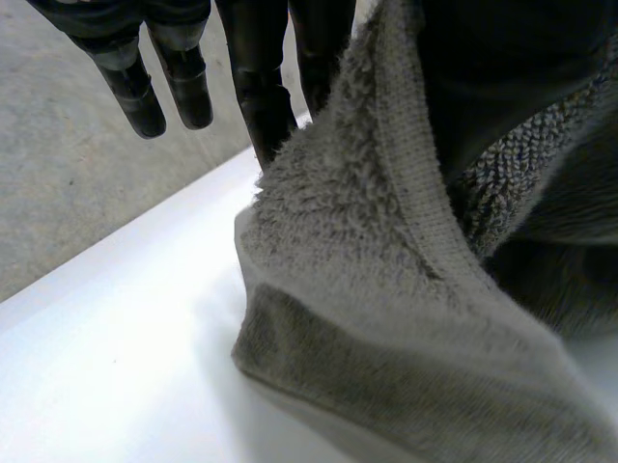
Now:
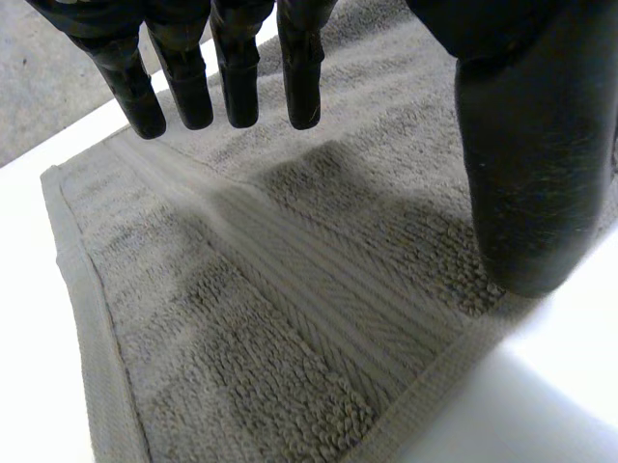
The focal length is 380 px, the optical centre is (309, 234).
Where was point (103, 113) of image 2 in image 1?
[139, 228]
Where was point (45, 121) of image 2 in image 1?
[83, 234]
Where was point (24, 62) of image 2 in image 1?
[70, 183]
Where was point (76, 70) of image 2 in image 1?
[116, 187]
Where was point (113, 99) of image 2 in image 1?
[148, 211]
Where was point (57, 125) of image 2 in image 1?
[93, 238]
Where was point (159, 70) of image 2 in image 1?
[193, 182]
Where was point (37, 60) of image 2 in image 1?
[82, 181]
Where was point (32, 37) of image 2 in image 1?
[80, 161]
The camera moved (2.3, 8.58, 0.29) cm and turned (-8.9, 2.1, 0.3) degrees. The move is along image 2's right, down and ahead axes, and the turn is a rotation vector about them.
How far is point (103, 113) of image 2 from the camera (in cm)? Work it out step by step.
Match in image 1: (139, 228)
Lens distortion: small
Corrected for the turn = (139, 228) rotated by (8.9, -2.1, -0.3) degrees = (119, 169)
Parallax in y = 169 − 113 = 56 px
Pixels from centre = 169 − 234 = -65 px
Depth = (focal length × move down − pixels from centre × move ahead) / parallax = (380 × 8.58 − (-65) × 0.29) / 56 = (3260.4 − (-18.85)) / 56 = 3279.25 / 56 = 58.6 cm
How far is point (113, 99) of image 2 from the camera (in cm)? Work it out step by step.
Match in image 1: (148, 211)
Lens distortion: small
Corrected for the turn = (148, 211) rotated by (8.9, -2.1, -0.3) degrees = (127, 151)
Parallax in y = 151 − 99 = 52 px
Pixels from centre = 151 − 234 = -83 px
Depth = (focal length × move down − pixels from centre × move ahead) / parallax = (380 × 8.58 − (-83) × 0.29) / 52 = (3260.4 − (-24.07)) / 52 = 3284.47 / 52 = 63.2 cm
